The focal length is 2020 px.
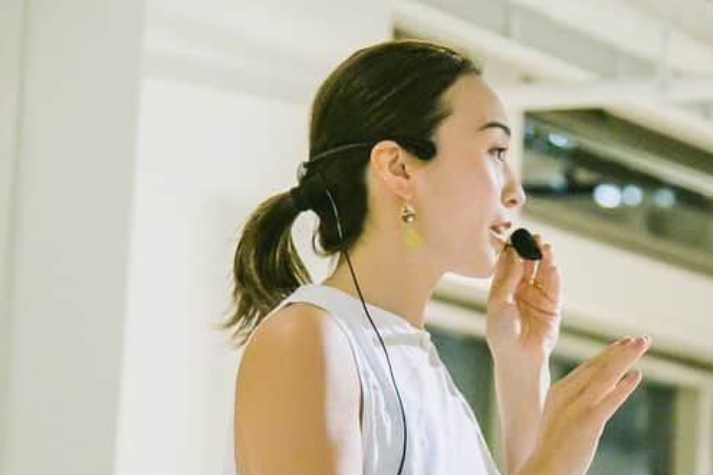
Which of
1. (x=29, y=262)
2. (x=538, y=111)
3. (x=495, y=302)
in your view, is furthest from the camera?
(x=538, y=111)

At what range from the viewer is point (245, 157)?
3911 millimetres

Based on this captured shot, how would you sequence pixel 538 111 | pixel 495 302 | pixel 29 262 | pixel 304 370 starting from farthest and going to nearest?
pixel 538 111, pixel 29 262, pixel 495 302, pixel 304 370

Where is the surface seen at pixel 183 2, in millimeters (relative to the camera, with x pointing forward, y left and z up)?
(3764, 322, 437)

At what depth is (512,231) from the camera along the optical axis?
1734mm

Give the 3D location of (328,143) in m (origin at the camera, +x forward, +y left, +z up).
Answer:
(1.77, 0.02, 0.08)

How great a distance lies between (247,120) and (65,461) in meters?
0.76

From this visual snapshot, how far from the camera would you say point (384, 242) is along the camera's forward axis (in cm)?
171

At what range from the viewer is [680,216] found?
597 cm

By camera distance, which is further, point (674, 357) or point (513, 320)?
point (674, 357)

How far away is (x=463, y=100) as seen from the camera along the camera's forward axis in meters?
1.72

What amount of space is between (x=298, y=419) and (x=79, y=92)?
228 cm

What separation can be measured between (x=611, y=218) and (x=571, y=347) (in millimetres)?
376

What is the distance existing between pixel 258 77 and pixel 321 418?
2485 mm

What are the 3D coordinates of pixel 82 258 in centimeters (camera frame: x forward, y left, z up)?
(366, 49, -4)

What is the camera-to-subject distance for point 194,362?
3740 millimetres

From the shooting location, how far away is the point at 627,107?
559 centimetres

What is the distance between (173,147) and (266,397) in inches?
88.2

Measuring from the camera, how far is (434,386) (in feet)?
5.43

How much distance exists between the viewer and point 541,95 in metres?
4.57

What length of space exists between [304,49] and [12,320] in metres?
0.82

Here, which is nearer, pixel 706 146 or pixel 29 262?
pixel 29 262

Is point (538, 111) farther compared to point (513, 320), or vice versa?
point (538, 111)
